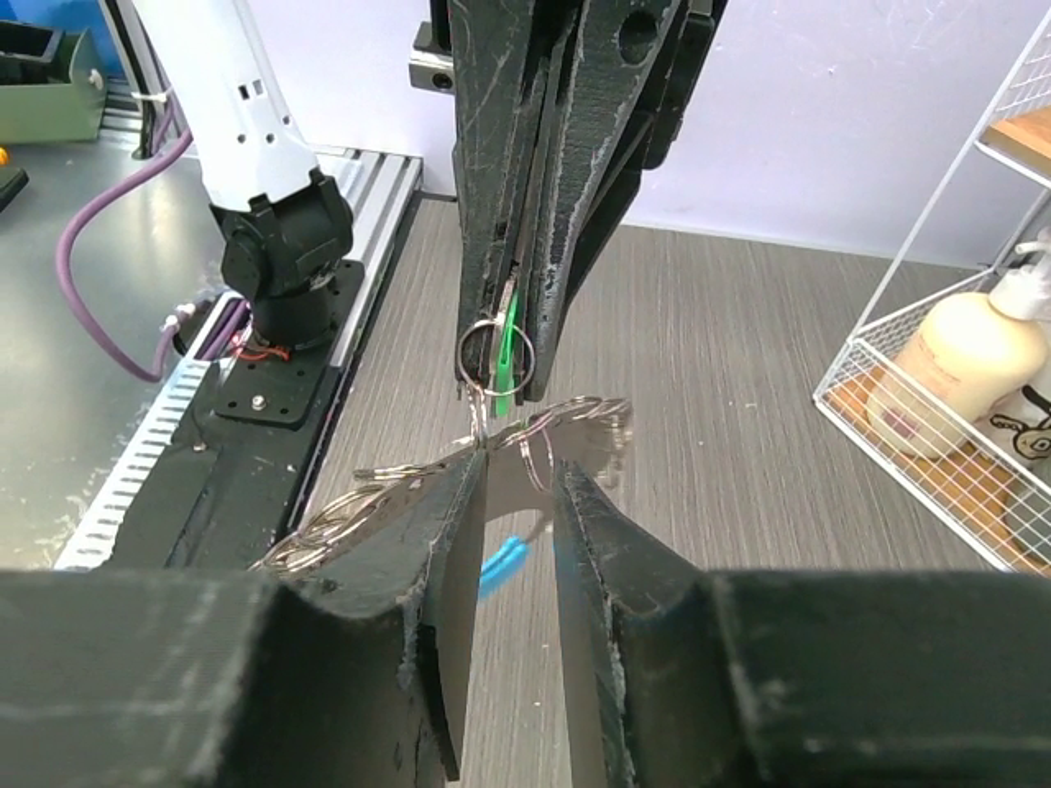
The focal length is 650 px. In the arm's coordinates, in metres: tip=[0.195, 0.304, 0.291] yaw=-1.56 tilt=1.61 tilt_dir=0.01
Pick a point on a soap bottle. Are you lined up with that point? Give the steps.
Soap bottle: pixel (979, 345)
Where the gripper would land if lowered straight down: (465, 761)
Gap right in the image ~ 0.326 m
Gap up in the image ~ 0.228 m
Image right, in the arm's axes = (cos(yaw), sin(yaw)) = (cos(-1.56), sin(-1.56)) = (0.011, -1.000)
Image up, in the arm's axes = (-sin(yaw), cos(yaw)) = (1.000, 0.011)
Move = gap right * image right + gap up * image up = 0.326 * (0.011, -1.000) + 0.228 * (1.000, 0.011) = (0.232, -0.323) m
Target = tip + move = (0.195, 0.304) + (0.232, -0.323) = (0.427, -0.019) m
Distance to move = sqrt(0.232**2 + (-0.323)**2) = 0.398 m
Lined up (within 0.02 m)? 0.398 >= 0.02, so no
